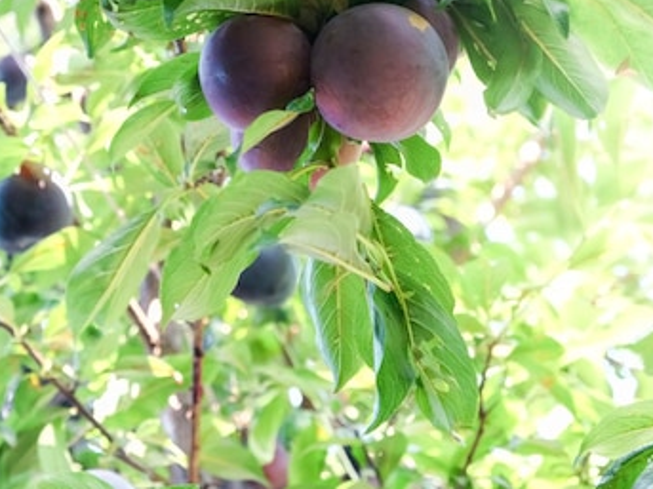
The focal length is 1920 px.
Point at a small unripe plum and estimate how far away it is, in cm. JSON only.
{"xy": [377, 73], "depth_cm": 65.4}
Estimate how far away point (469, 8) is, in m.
0.73
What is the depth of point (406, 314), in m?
0.71
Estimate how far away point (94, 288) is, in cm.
82.6
